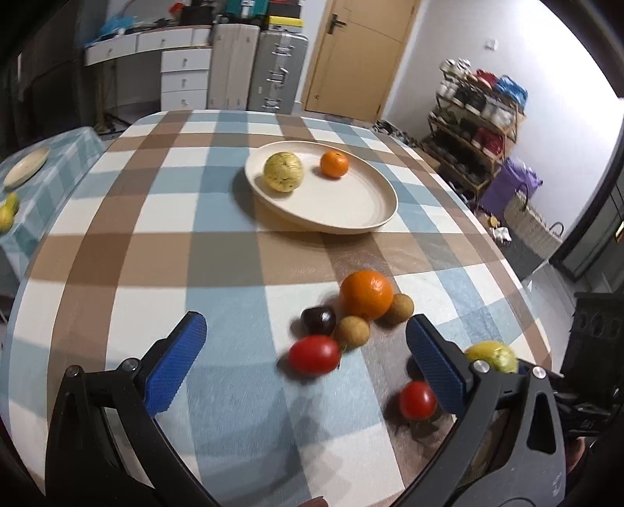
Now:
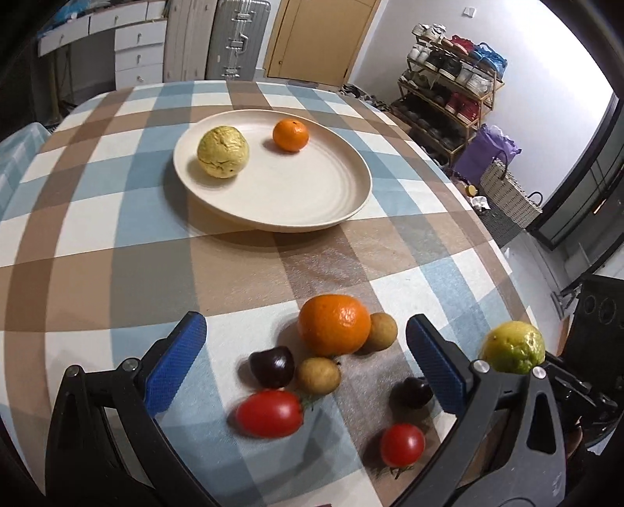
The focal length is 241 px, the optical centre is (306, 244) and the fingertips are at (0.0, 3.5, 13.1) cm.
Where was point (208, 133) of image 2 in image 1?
[273, 156]
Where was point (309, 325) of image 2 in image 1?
[348, 289]
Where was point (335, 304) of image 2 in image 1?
[368, 275]
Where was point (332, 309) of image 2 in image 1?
[366, 278]
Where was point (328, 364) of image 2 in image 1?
[361, 320]
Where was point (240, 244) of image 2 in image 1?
[295, 239]
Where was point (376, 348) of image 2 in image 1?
[397, 319]
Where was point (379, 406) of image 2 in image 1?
[400, 367]
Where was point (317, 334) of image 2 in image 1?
[354, 296]
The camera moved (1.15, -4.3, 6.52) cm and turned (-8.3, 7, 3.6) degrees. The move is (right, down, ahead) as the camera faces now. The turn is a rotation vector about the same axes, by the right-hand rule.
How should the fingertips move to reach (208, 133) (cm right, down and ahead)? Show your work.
In image 1: (273, 156)
Lens distortion: too large to triangulate
Depth ≈ 20.8 cm
Right of the camera ≈ -9.7 cm
Down from the camera ≈ -11.1 cm
Offset = (right, down, depth) - fingertips = (-9.7, -11.1, 20.8) - (0.0, 3.5, 13.1) = (-9.7, -14.6, 7.7) cm
Between the fingers? no
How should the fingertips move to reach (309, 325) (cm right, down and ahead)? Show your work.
In image 1: (348, 289)
Lens distortion: small
Corrected for the turn = (348, 289) rotated by (8.3, -7, -3.6) degrees = (319, 251)
Disparity in y = 251 - 325 = -74 px
Pixels from centre = 251 - 244 = 7 px
Depth = (focal length * move down - pixels from centre * move ahead) / disparity = (241 * (-4.3) - 7 * 6.52) / (-74) = (-1036.3 - 45.64) / (-74) = -1081.94 / (-74) = 14.6 cm
Right of the camera ≈ 0.2 cm
Down from the camera ≈ 5.2 cm
Offset = (right, down, depth) - fingertips = (0.2, 5.2, 14.6) - (0.0, 3.5, 13.1) = (0.2, 1.7, 1.5) cm
Between the fingers? no
